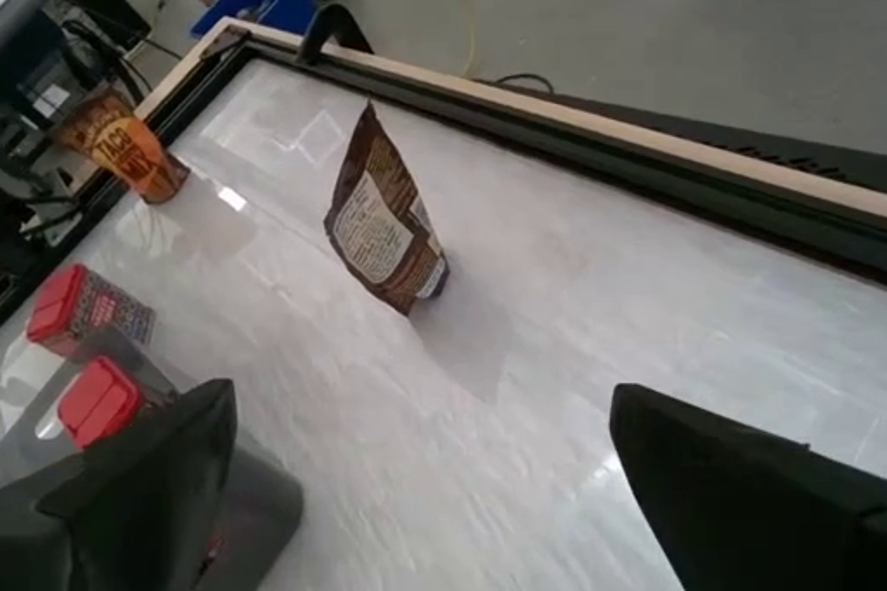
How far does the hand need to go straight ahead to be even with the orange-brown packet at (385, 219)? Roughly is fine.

about 23 centimeters

